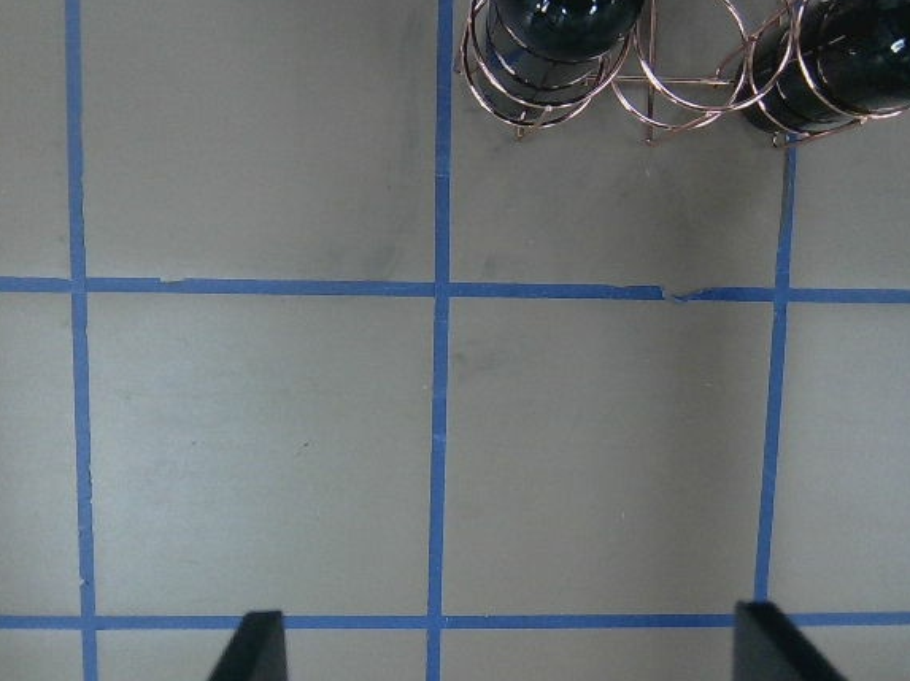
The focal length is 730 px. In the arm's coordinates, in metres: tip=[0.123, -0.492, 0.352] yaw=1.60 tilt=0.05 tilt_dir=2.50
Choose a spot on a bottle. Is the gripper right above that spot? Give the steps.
Bottle: at (879, 37)
Spot straight below the gripper: (452, 408)
Offset right in the image ≈ 0.207 m
Offset up in the image ≈ 0.200 m
Image right, in the arm's axes = (cos(yaw), sin(yaw)) = (cos(1.60), sin(1.60)) = (-0.029, 1.000)
Image up, in the arm's axes = (-sin(yaw), cos(yaw)) = (-1.000, -0.029)
Move = offset right × image right + offset up × image up = 0.207 × (-0.029, 1.000) + 0.200 × (-1.000, -0.029) = (-0.206, 0.201) m
New position = tip + move = (0.123, -0.492) + (-0.206, 0.201) = (-0.083, -0.291) m
Distance to move = √((-0.206)² + 0.201²) = 0.288 m
Lined up (within 0.02 m)? 0.288 ≥ 0.02, so no
